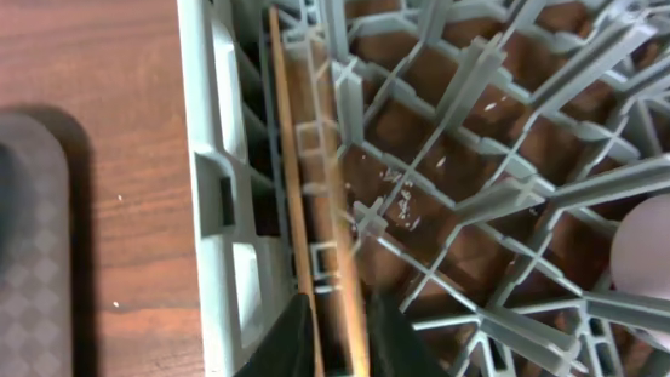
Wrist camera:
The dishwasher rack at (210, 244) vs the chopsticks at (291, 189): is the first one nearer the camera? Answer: yes
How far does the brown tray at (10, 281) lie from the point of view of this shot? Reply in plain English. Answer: Looks like 9.1 inches.
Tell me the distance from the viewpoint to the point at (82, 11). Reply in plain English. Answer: Depth: 10.5 inches.
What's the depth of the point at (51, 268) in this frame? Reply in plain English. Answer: About 9.1 inches from the camera.
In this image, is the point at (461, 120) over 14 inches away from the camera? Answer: no
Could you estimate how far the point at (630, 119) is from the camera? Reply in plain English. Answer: 8.3 inches.
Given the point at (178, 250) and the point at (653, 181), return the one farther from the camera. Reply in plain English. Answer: The point at (178, 250) is farther.
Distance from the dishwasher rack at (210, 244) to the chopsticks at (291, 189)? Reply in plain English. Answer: About 3.3 inches apart.
